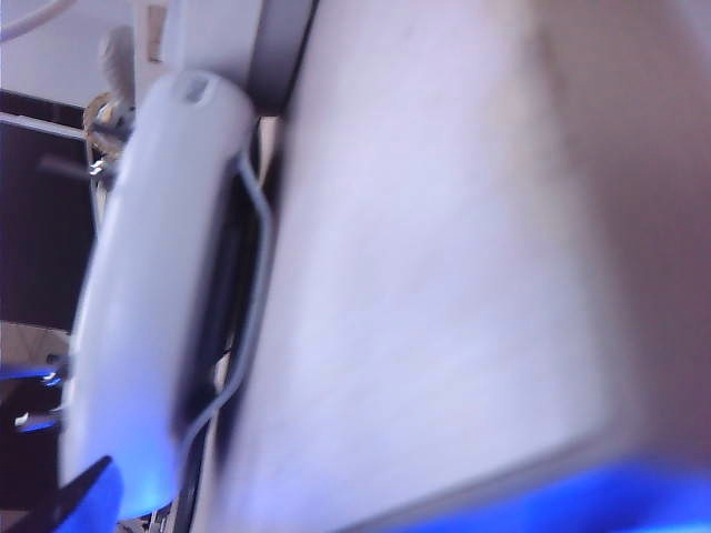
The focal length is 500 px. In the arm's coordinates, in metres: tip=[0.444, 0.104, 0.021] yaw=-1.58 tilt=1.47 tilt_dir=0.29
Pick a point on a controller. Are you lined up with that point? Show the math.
Controller: pixel (157, 301)
Going straight down, the gripper lands at: (314, 461)
Gap right in the picture ≈ -0.057 m
Gap up in the picture ≈ 0.064 m
Picture right, in the arm's axes = (cos(yaw), sin(yaw)) = (cos(-1.58), sin(-1.58)) = (-0.009, -1.000)
Picture up, in the arm's axes = (-sin(yaw), cos(yaw)) = (1.000, -0.009)
Move = gap right × picture right + gap up × picture up = -0.057 × (-0.009, -1.000) + 0.064 × (1.000, -0.009) = (0.065, 0.056) m
Goal = tip + move = (0.444, 0.104) + (0.065, 0.056) = (0.509, 0.160) m
Length of the move = √(0.065² + 0.056²) = 0.086 m
Lined up (within 0.02 m)? 0.086 ≥ 0.02, so no
